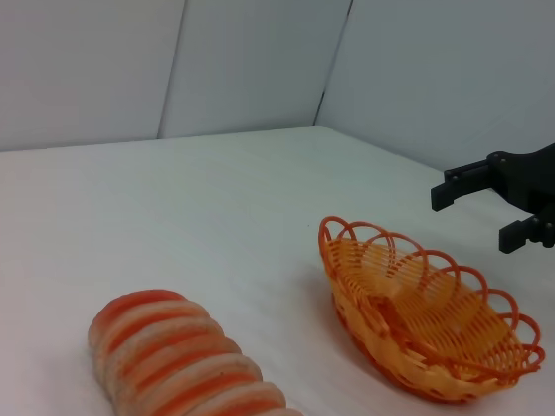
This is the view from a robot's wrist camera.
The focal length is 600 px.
which of the spot at <260, 268> and the spot at <518, 23> does the camera see from farther away
Answer: The spot at <518, 23>
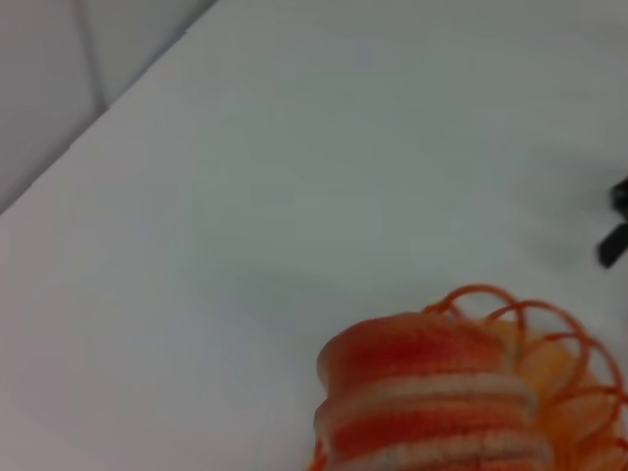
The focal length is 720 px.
which of the spot at <231, 279> and the spot at <554, 377> does the camera see from farther away
Answer: The spot at <231, 279>
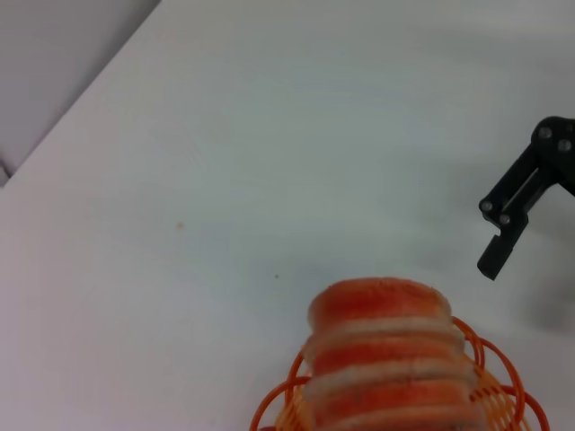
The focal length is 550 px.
which of the spot at <160, 197> and the spot at <158, 391> does the camera see from farther away
Answer: The spot at <160, 197>
